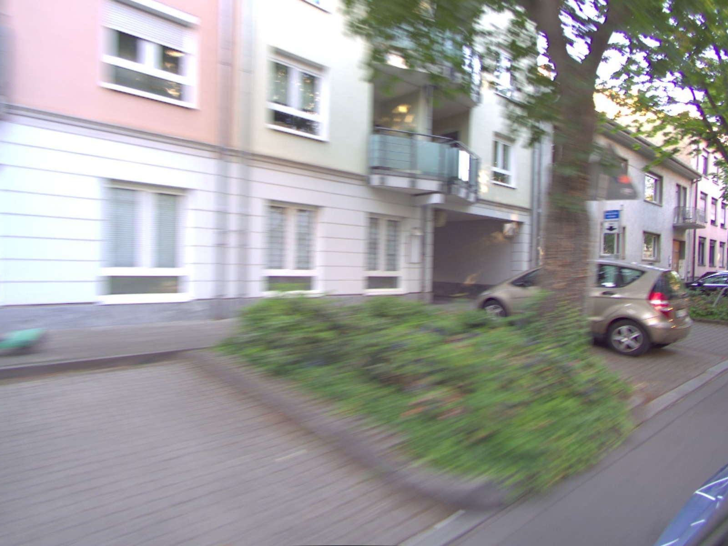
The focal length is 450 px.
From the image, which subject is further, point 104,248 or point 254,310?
point 104,248

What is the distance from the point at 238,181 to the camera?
8.78 meters

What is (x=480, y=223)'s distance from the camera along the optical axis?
17.5 metres

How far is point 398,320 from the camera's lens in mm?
5836

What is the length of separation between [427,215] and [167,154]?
6927mm

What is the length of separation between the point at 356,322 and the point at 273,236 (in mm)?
3853

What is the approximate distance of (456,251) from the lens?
18374mm

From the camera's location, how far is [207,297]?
27.6 feet

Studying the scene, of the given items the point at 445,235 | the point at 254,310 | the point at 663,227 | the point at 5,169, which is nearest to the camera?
the point at 254,310

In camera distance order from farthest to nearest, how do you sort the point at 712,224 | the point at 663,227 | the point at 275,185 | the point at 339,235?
the point at 712,224
the point at 663,227
the point at 339,235
the point at 275,185

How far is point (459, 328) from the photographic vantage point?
17.5ft

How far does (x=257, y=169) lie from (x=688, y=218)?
31.1 m

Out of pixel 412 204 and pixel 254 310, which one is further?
pixel 412 204

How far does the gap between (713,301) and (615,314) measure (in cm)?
764

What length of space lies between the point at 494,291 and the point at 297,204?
4.62 metres

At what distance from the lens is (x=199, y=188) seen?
8.25 m

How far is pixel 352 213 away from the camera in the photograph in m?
10.8

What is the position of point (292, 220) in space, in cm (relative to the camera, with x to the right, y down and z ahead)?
(-158, -111, 983)

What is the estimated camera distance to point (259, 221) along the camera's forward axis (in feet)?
29.9

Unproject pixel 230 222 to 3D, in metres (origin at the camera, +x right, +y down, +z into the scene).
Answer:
(-2.61, -0.95, 8.69)

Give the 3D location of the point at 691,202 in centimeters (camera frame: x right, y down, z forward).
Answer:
(2112, -438, 2995)

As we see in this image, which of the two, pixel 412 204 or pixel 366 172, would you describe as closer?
pixel 366 172

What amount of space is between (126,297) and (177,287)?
2.88ft
